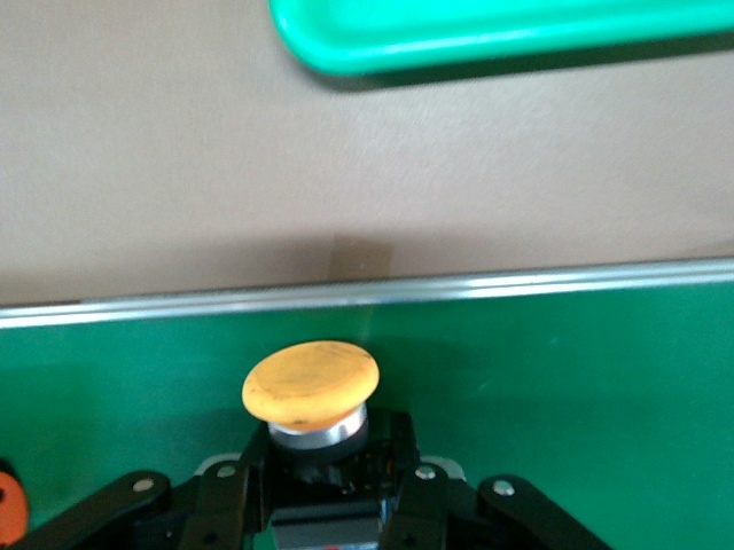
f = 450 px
From the viewpoint of this photo, the yellow-capped button at x=306, y=386 is 5.1 in away.
The true width of the yellow-capped button at x=306, y=386 is 1.6 in.
Measured in 3D, the distance from the green tray at x=345, y=37 to the yellow-capped button at x=306, y=386 is 5.7 in.
